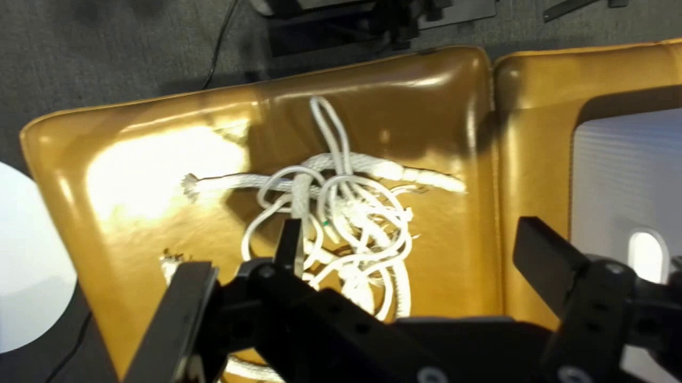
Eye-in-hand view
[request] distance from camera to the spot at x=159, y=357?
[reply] ~8.0 cm.
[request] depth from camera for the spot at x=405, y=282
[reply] ~42.3 cm.
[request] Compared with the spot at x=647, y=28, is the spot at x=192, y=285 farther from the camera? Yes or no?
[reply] No.
